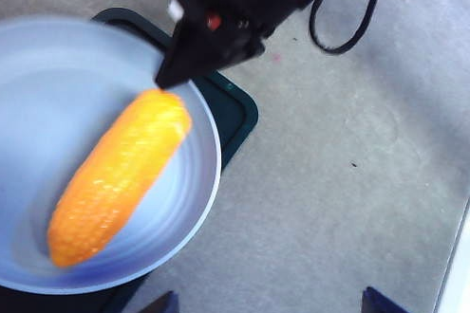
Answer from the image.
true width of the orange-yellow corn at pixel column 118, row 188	4.7 cm
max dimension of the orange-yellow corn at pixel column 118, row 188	14.5 cm
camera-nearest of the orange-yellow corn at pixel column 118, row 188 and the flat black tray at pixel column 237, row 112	the orange-yellow corn
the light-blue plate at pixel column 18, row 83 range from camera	32.4 cm
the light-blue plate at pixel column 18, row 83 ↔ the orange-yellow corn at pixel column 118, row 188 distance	12.5 cm
